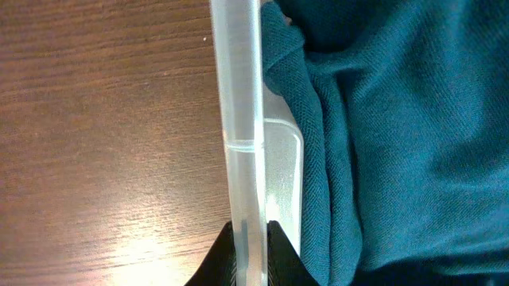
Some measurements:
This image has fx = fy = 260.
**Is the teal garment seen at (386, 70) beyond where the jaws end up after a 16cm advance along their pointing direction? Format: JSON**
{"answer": false}

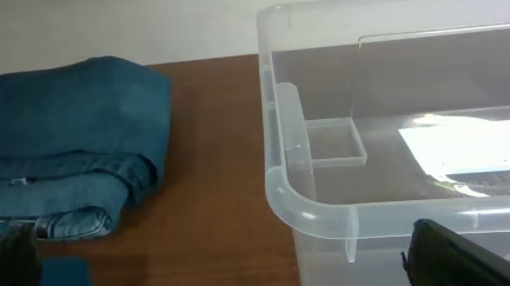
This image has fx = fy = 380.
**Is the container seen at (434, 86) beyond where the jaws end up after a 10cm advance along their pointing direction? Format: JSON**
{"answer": true}

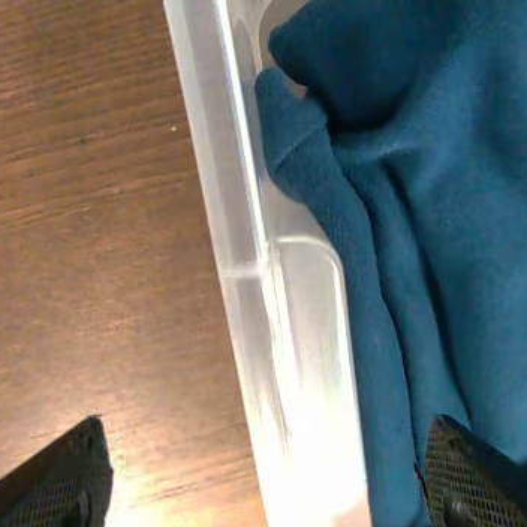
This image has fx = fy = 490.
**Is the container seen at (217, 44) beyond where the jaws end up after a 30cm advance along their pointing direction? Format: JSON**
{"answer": false}

